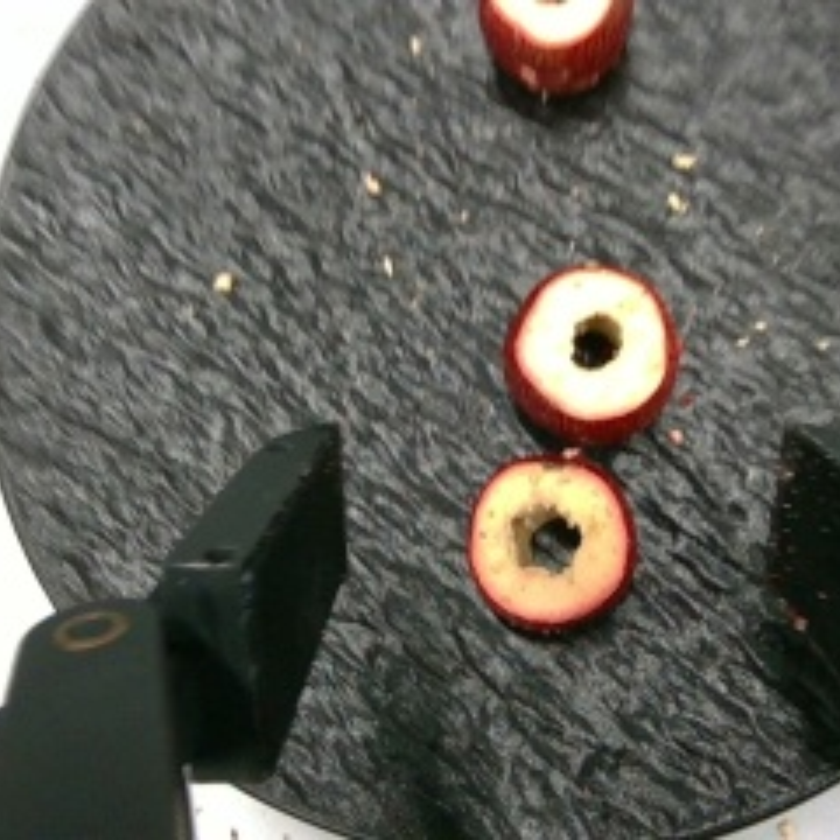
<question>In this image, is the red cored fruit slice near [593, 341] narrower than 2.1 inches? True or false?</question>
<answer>True.</answer>
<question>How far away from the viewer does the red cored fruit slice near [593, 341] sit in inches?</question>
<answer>Roughly 5.4 inches.</answer>
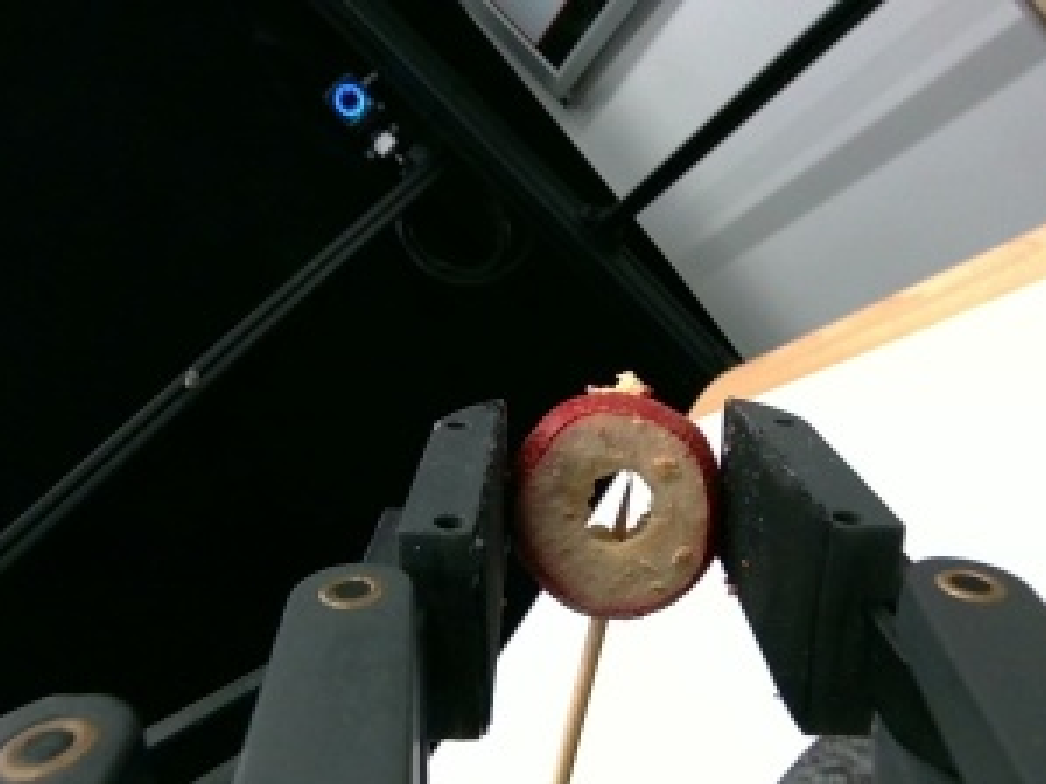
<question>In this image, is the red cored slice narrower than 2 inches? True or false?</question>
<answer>True.</answer>
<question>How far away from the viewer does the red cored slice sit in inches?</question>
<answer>Roughly 3.9 inches.</answer>
